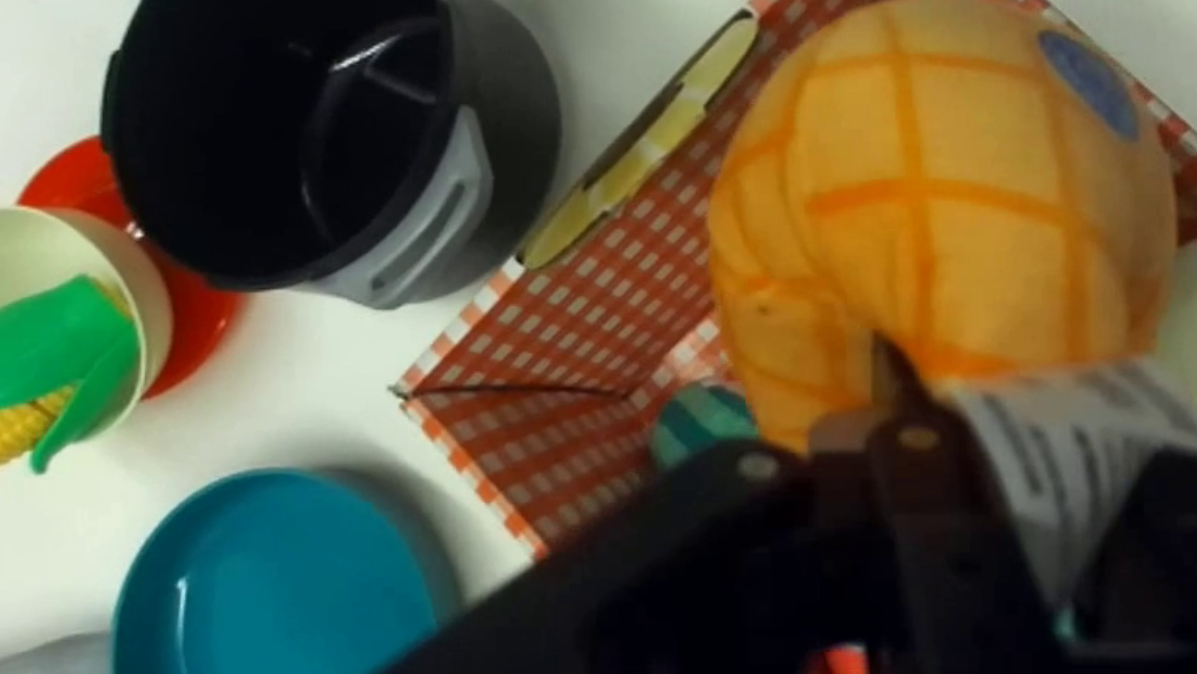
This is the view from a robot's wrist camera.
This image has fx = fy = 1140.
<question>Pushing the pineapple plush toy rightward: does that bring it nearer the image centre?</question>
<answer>No.</answer>
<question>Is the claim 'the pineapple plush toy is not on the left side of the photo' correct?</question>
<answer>Yes.</answer>
